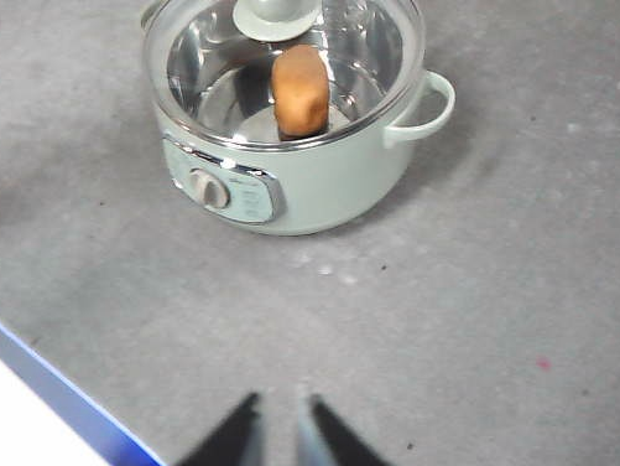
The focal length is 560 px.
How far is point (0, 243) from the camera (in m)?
0.566
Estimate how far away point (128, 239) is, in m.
0.556
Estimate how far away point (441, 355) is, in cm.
47.6
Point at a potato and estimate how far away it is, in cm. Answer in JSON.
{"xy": [301, 88], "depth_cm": 49.1}
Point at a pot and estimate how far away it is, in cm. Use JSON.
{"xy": [328, 186], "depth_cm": 46.4}
